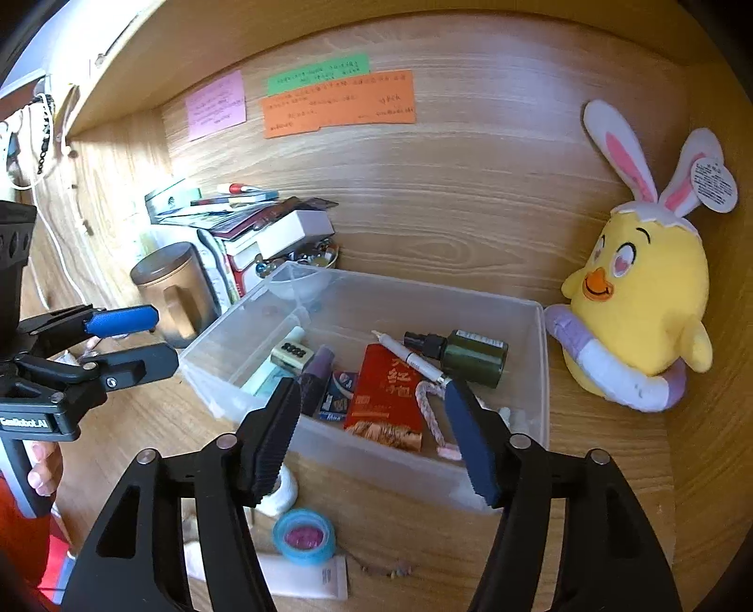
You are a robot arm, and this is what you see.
Query: Counting items across the picture from one side, which side, left or right, should you count from for the blue tape roll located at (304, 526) to be counted before the dark green bottle located at (466, 356)? Format: JSON
Result: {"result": "left"}
Query: Pick the item nearer the photo's left edge: the dark green bottle located at (466, 356) or the blue tape roll? Format: JSON
Result: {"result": "the blue tape roll"}
Query: If the camera moved only as far as the blue tape roll is away, would it still fall short of the dark green bottle located at (466, 356)? Format: JSON
Result: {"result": "yes"}
Query: If you index the photo as a matrix with rows counted from the top, does the blue tape roll sit in a later row than the dark green bottle located at (466, 356)? Format: JSON
Result: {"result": "yes"}
